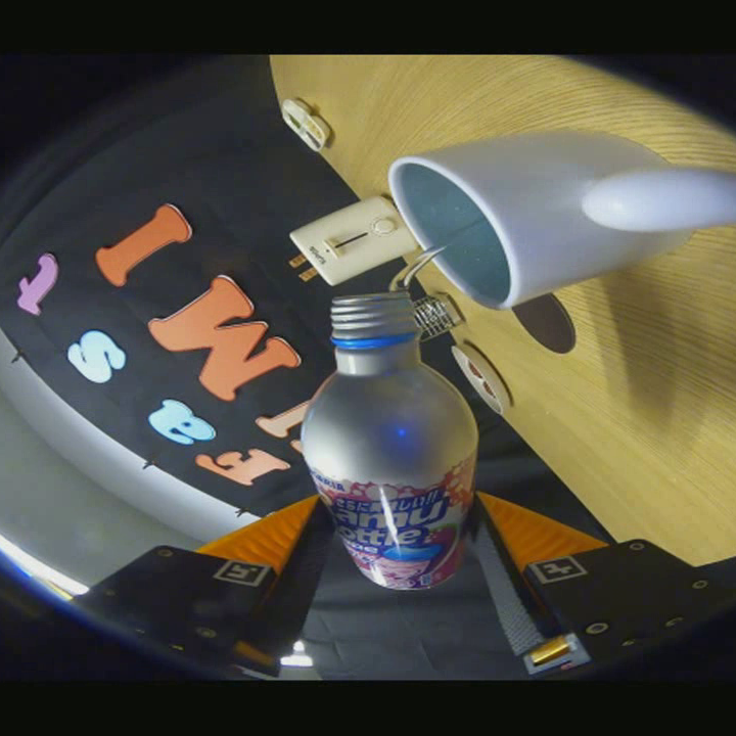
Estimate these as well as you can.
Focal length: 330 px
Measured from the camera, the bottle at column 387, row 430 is 10.4 cm away.
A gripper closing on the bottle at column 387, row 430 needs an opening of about 6.3 cm.
